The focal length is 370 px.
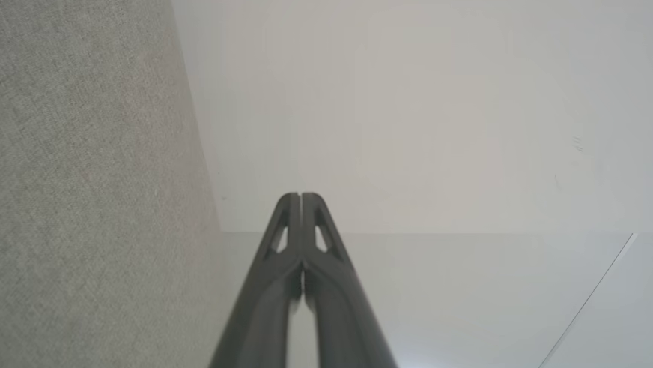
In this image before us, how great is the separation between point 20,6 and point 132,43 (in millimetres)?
101

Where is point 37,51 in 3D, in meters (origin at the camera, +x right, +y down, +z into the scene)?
(-0.137, -0.062, 0.158)

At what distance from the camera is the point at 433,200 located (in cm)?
74.4

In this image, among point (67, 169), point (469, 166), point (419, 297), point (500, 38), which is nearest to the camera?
point (67, 169)

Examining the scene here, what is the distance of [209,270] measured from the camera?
459 millimetres

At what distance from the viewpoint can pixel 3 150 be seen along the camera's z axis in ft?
0.474

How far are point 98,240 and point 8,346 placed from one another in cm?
7.0

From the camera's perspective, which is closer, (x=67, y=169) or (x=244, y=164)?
(x=67, y=169)

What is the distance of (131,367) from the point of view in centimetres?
26.5

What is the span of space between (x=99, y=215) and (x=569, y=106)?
26.15 inches

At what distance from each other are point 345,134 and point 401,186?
0.161 metres

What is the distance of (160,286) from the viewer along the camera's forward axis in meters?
0.306

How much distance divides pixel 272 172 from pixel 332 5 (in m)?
0.338

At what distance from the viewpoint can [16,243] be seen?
156 mm

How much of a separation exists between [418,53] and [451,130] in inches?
6.10

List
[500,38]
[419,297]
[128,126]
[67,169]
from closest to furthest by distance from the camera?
[67,169], [128,126], [500,38], [419,297]

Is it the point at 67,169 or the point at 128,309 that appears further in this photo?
the point at 128,309

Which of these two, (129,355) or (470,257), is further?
(470,257)

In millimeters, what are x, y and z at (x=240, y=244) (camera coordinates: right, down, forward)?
(-199, 139, 866)

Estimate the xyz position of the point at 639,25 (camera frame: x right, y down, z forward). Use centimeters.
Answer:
(44.1, -22.1, 49.6)

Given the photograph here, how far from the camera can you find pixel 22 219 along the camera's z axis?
15.7cm

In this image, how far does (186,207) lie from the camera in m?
0.361

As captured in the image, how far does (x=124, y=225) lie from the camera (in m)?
0.242
